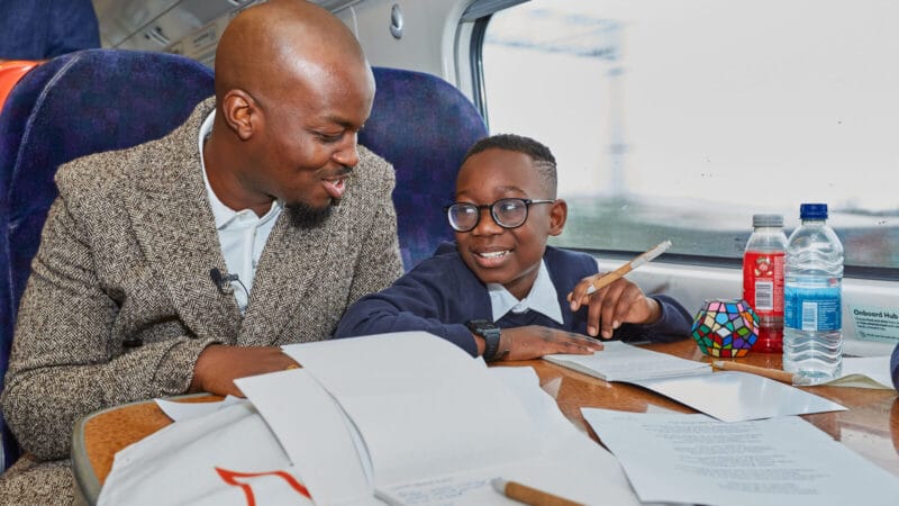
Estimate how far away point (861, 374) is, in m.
1.083
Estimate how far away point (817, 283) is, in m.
1.169
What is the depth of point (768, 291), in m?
1.366
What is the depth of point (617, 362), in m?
1.171
